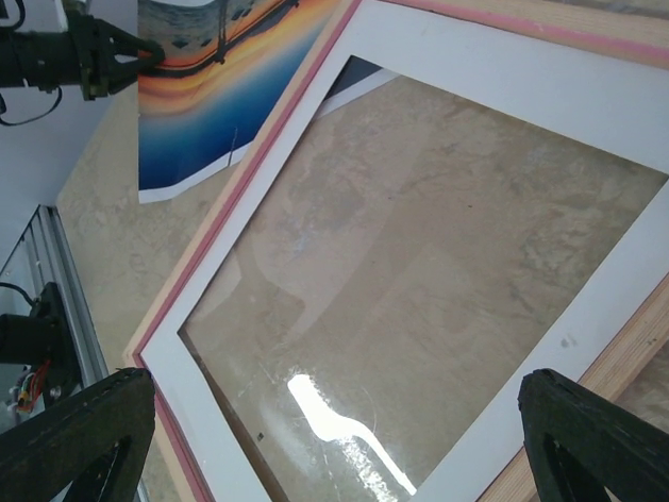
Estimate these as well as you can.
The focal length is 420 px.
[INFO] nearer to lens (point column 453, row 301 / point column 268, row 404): point column 453, row 301
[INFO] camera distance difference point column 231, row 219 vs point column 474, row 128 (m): 0.122
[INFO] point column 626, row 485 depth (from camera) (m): 0.061
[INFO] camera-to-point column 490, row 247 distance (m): 0.255
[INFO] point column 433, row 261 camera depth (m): 0.274
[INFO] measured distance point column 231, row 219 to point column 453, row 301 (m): 0.234
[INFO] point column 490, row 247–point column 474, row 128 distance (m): 0.086
